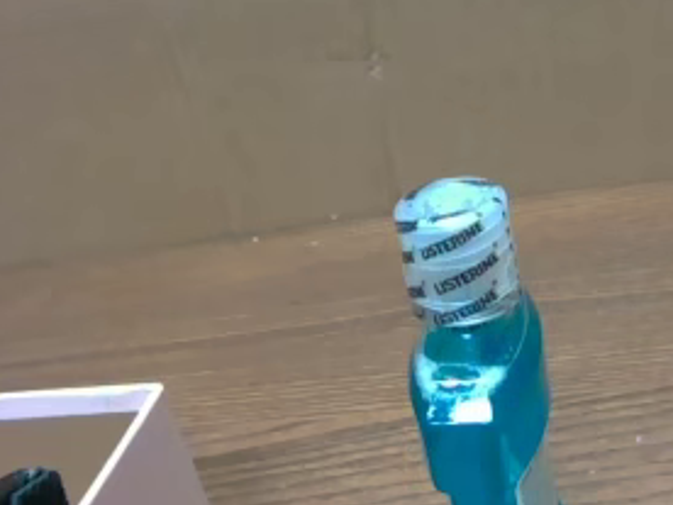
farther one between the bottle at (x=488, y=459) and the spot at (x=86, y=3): The spot at (x=86, y=3)
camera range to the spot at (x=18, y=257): 72.7 cm
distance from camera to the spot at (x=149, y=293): 62.0 cm
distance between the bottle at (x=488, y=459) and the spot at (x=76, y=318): 46.5 cm
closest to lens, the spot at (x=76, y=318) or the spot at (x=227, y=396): The spot at (x=227, y=396)
